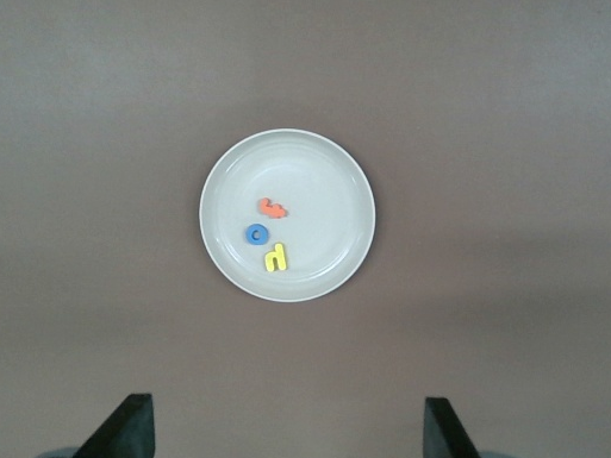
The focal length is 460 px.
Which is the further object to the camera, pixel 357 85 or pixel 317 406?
pixel 317 406

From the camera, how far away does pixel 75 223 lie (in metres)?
0.558

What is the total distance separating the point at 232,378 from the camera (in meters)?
0.588

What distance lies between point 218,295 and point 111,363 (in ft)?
0.556

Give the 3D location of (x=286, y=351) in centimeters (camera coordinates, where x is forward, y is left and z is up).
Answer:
(57.8, 2.4, -15.5)

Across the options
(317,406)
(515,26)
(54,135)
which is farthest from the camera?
(317,406)

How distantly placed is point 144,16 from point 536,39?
0.428 meters

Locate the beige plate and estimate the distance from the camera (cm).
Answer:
(323,180), 53.1 cm

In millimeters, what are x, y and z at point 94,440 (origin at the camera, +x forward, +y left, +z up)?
(121, 55, -56)

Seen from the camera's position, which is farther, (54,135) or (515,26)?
(54,135)

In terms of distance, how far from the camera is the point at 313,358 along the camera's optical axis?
22.77 inches

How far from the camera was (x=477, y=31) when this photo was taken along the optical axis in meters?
0.497

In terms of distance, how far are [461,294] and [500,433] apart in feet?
0.662

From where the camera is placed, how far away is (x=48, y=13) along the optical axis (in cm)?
51.3

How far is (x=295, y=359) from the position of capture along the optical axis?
579 millimetres

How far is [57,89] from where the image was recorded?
528mm

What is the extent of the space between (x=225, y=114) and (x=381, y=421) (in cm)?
42.9

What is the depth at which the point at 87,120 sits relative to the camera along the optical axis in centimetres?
53.4
